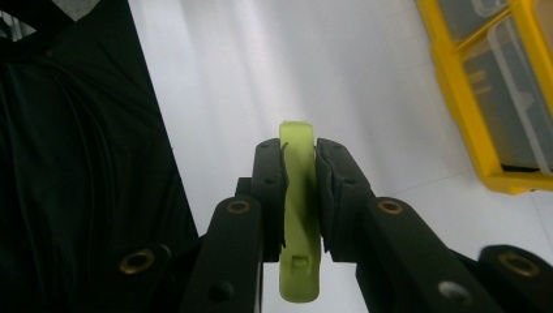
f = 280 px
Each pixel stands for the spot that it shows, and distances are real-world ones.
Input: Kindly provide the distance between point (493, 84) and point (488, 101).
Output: ~20 mm.
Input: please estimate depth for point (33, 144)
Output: ~317 mm.
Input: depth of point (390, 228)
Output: ~63 mm.
